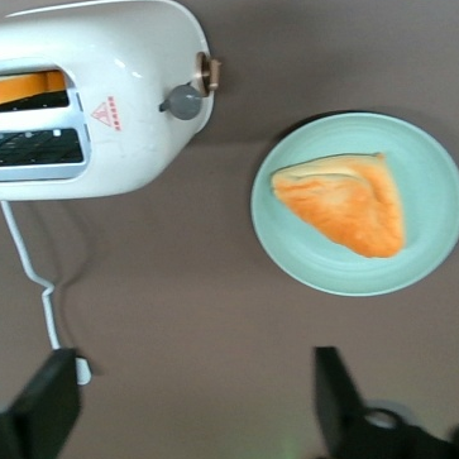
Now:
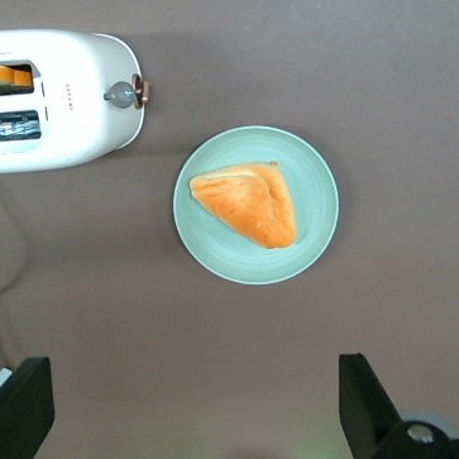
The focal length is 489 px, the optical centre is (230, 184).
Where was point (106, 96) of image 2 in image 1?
[163, 106]
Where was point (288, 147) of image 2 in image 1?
[400, 136]
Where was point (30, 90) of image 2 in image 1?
[66, 102]
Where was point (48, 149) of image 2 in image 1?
[94, 176]
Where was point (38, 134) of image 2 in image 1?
[80, 156]
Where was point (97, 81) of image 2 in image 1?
[149, 89]
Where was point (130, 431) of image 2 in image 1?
[210, 421]
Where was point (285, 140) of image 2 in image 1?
[395, 128]
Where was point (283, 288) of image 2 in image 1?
[383, 296]
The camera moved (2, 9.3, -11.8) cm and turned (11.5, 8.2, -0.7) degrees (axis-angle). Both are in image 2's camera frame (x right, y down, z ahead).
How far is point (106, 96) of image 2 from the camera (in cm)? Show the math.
Same point in image 1: (163, 106)
Lens distortion: small
With the camera's turn undone = (163, 106) rotated by (-11.5, -8.2, 0.7) degrees = (91, 203)
Parallax in y = 203 - 96 = 107 px
Pixels from centre = 203 - 184 = 19 px
Depth = (focal length * move down - pixels from centre * move ahead) / parallax = (489 * 9.3 - 19 * (-11.8)) / 107 = (4547.7 - (-224.2)) / 107 = 4771.9 / 107 = 44.6 cm
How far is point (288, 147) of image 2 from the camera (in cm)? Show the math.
Same point in image 1: (400, 136)
Lens distortion: small
With the camera's turn undone = (400, 136) rotated by (-11.5, -8.2, 0.7) degrees = (325, 236)
Parallax in y = 236 - 147 = 89 px
Pixels from centre = 236 - 184 = 52 px
Depth = (focal length * move down - pixels from centre * move ahead) / parallax = (489 * 9.3 - 52 * (-11.8)) / 89 = (4547.7 - (-613.6)) / 89 = 5161.3 / 89 = 58.0 cm
